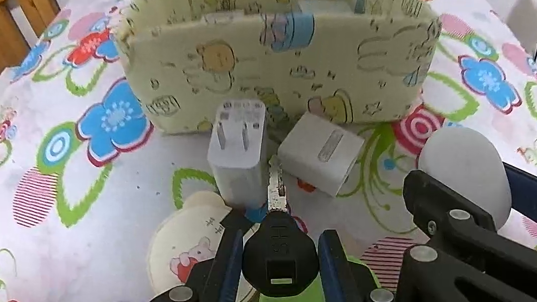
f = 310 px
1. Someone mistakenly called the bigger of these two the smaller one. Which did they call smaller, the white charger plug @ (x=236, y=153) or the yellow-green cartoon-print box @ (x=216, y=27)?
the yellow-green cartoon-print box
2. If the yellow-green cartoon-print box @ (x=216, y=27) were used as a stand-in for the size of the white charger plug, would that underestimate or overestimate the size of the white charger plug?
overestimate
